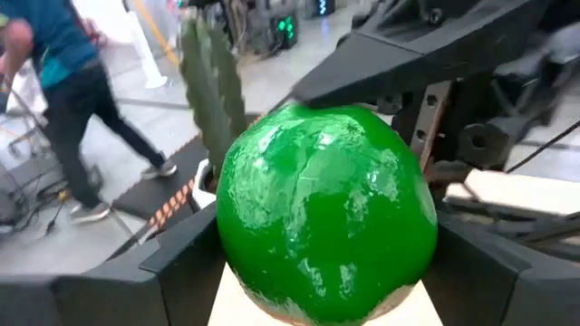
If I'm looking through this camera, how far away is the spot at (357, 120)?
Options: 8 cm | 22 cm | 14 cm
8 cm

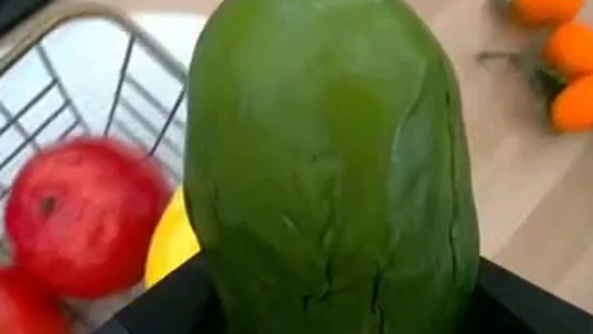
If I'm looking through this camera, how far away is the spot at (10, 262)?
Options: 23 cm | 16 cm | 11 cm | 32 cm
32 cm

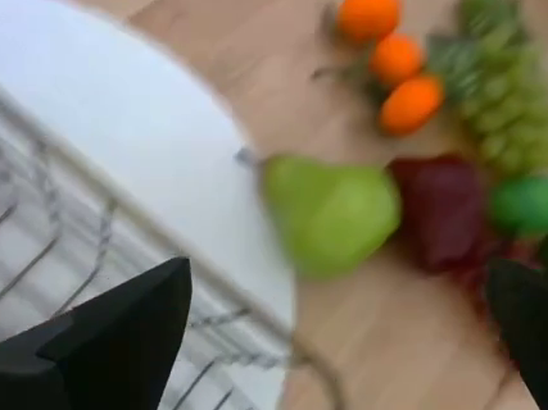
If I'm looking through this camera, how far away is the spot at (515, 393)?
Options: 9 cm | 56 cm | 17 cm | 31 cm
31 cm

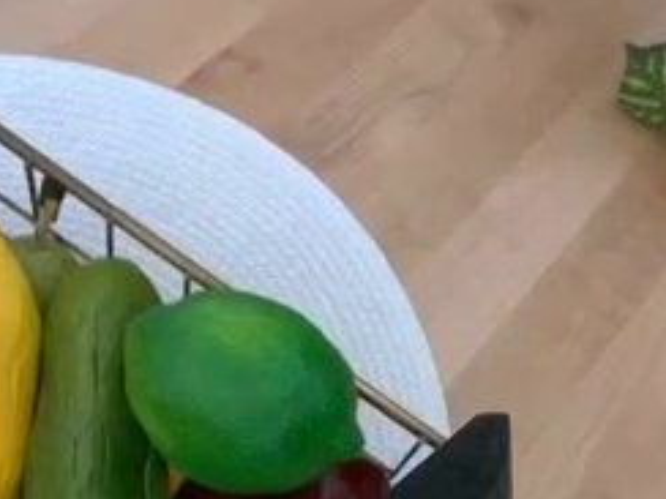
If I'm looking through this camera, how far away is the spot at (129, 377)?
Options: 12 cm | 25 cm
25 cm

